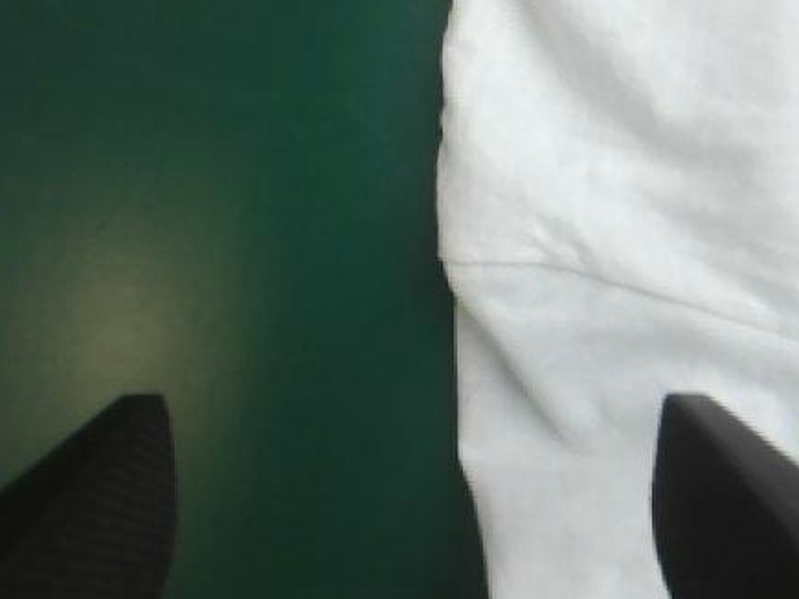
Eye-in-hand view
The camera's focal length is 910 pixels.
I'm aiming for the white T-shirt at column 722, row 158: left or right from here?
right
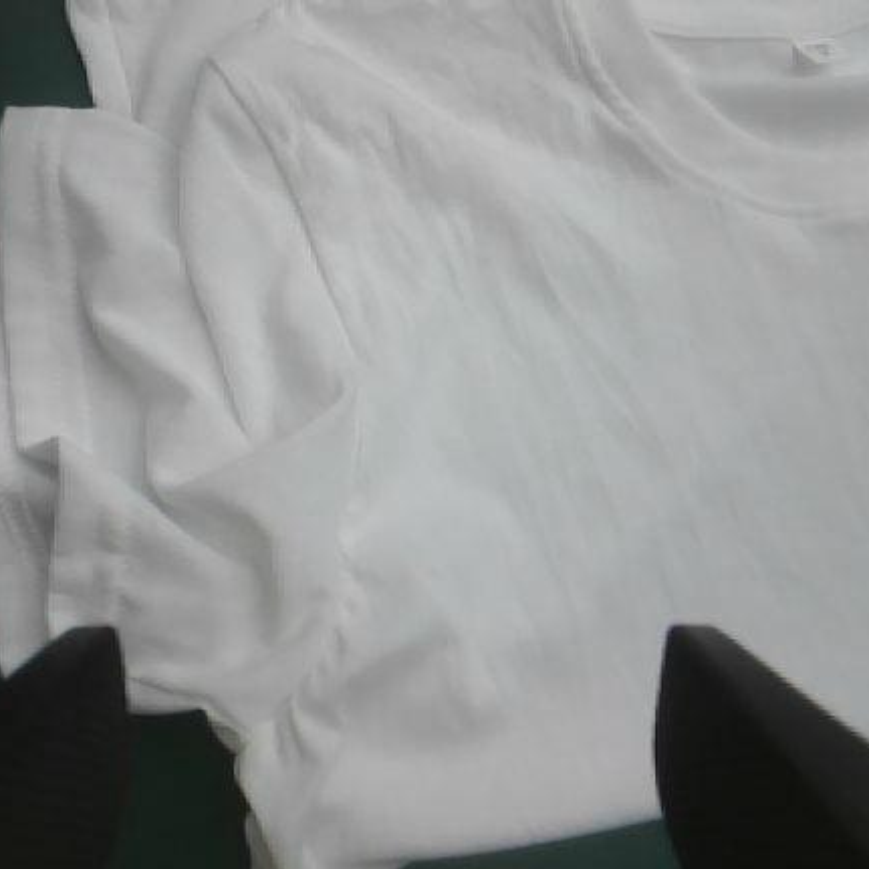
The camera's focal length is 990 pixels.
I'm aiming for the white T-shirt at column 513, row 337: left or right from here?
right
